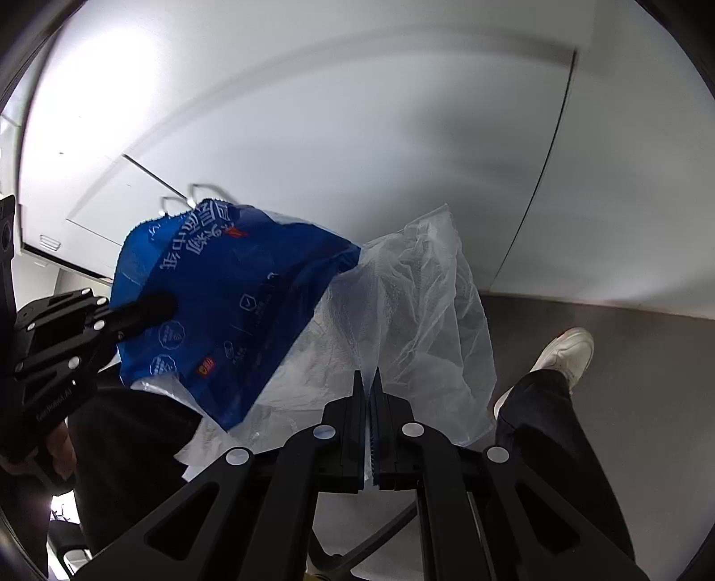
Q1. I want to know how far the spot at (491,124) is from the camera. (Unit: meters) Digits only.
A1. 0.12

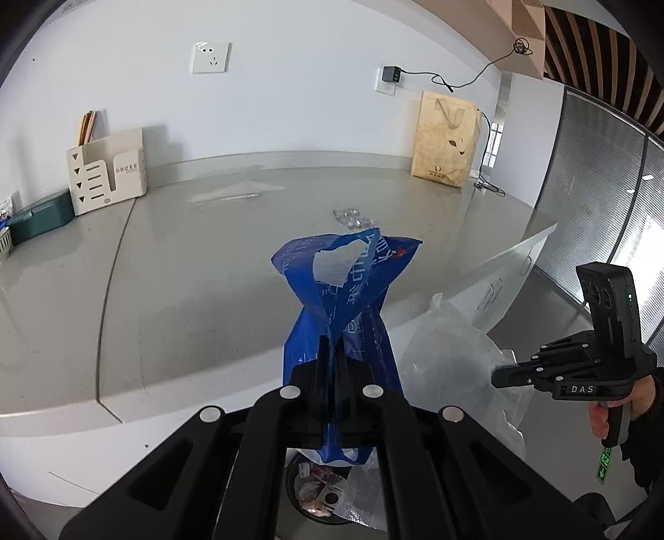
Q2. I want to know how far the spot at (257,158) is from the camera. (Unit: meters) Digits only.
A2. 0.66

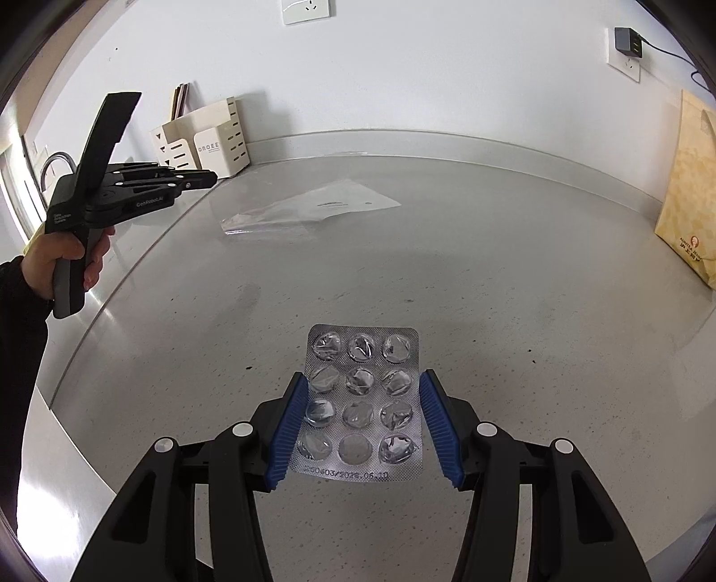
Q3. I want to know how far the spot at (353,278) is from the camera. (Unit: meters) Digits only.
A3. 0.24

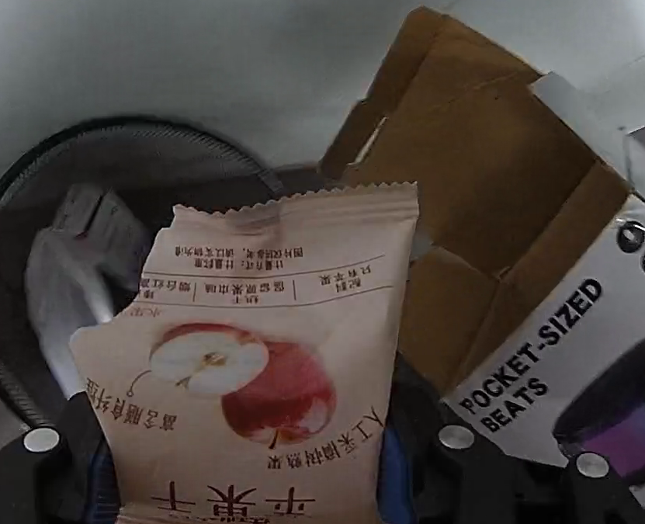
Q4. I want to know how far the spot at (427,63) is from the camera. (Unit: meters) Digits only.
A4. 0.16

